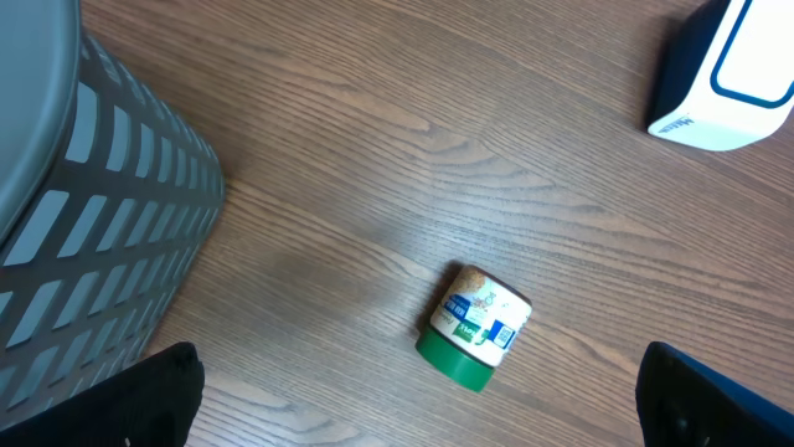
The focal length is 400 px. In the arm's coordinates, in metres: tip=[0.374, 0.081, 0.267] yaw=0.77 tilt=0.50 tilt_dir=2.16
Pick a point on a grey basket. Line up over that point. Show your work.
Grey basket: pixel (112, 203)
Where the gripper would land: (368, 270)
Gap right in the picture: about -0.104 m
Gap up in the picture: about 0.042 m
Picture right, in the arm's axes = (cos(yaw), sin(yaw)) = (cos(0.77), sin(0.77)) = (0.718, 0.696)
Picture up, in the arm's axes = (-sin(yaw), cos(yaw)) = (-0.696, 0.718)
Move = gap right * picture right + gap up * picture up = -0.104 * (0.718, 0.696) + 0.042 * (-0.696, 0.718) = (-0.104, -0.042) m
New position = tip + move = (0.374, 0.081) + (-0.104, -0.042) = (0.270, 0.039) m
Length of the move = sqrt((-0.104)^2 + (-0.042)^2) = 0.112 m
Lined up before moving (within 0.02 m)? 0.112 >= 0.02, so no
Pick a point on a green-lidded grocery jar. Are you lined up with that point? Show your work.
Green-lidded grocery jar: pixel (480, 316)
Where the gripper would land: (368, 270)
Gap right in the picture: about 0.085 m
Gap up in the picture: about -0.029 m
Picture right, in the arm's axes = (cos(yaw), sin(yaw)) = (cos(0.77), sin(0.77)) = (0.718, 0.696)
Picture up, in the arm's axes = (-sin(yaw), cos(yaw)) = (-0.696, 0.718)
Move = gap right * picture right + gap up * picture up = 0.085 * (0.718, 0.696) + (-0.029) * (-0.696, 0.718) = (0.081, 0.038) m
New position = tip + move = (0.374, 0.081) + (0.081, 0.038) = (0.455, 0.119) m
Length of the move = sqrt(0.081^2 + 0.038^2) = 0.089 m
Lined up (within 0.02 m)? 0.089 >= 0.02, so no
